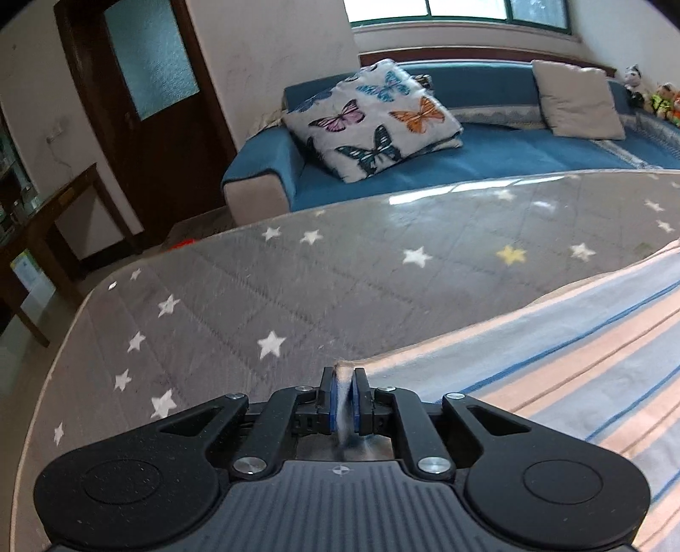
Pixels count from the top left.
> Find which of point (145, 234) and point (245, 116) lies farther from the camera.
Point (145, 234).
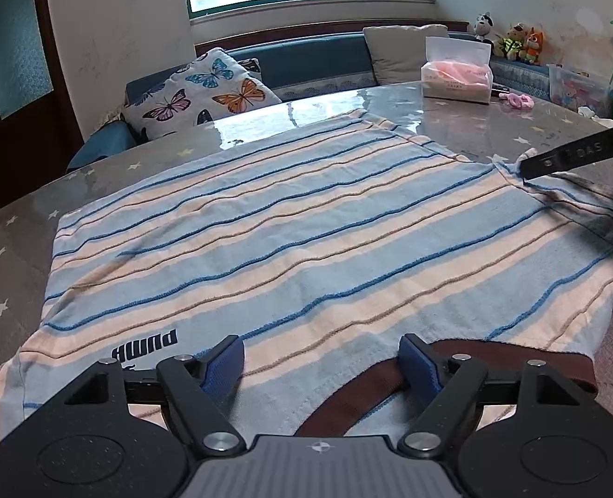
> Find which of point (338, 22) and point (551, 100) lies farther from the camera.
Point (338, 22).
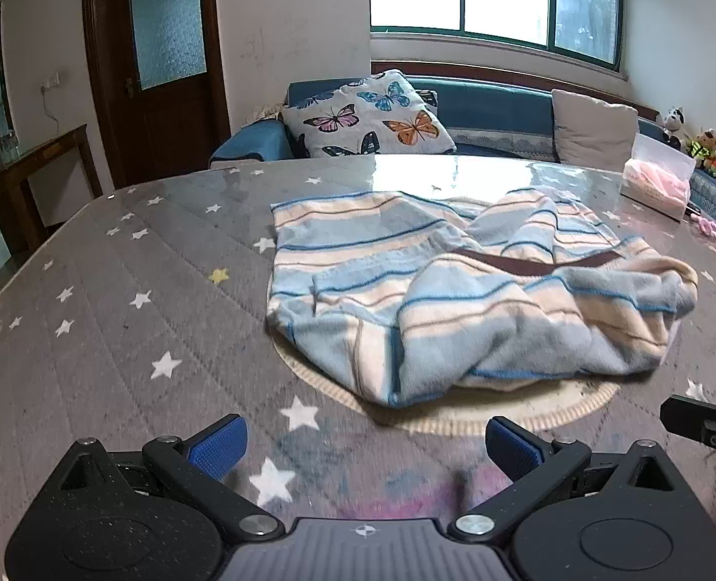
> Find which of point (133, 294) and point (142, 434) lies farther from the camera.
Point (133, 294).
